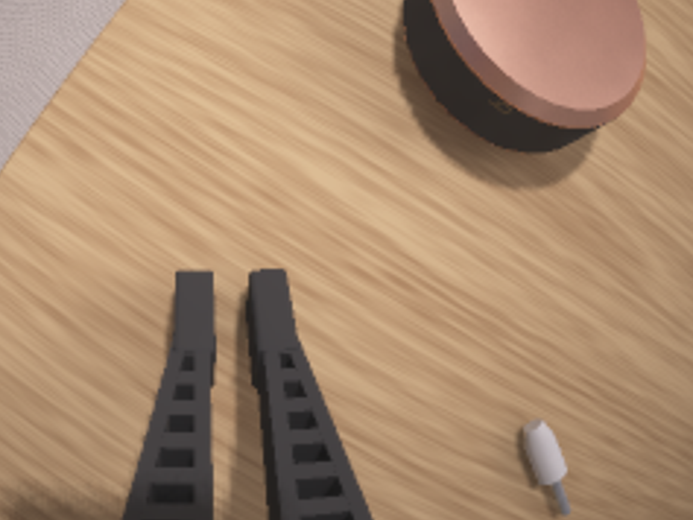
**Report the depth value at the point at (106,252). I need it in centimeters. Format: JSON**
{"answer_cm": 14.4}

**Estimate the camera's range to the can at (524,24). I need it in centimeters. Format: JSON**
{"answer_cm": 14.0}

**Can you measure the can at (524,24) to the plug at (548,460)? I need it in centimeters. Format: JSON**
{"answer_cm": 13.1}

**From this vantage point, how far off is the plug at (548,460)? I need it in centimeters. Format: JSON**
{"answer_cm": 15.8}

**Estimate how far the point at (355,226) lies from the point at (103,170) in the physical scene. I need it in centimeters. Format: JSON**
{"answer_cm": 7.8}

